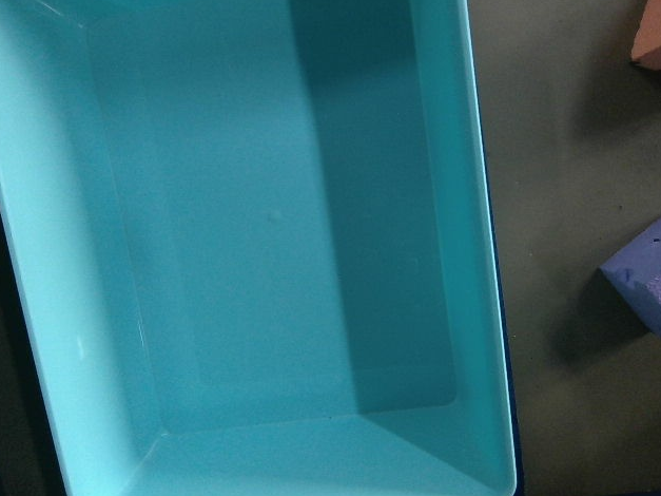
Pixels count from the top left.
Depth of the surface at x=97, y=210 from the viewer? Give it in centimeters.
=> 32.8 centimeters
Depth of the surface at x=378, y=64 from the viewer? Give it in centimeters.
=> 32.4 centimeters
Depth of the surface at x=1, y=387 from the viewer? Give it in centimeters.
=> 37.0 centimeters
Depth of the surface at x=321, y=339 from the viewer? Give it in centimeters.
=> 35.1 centimeters
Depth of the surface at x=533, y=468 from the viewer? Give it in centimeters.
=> 35.4 centimeters
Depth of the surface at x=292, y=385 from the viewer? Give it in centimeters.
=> 35.6 centimeters
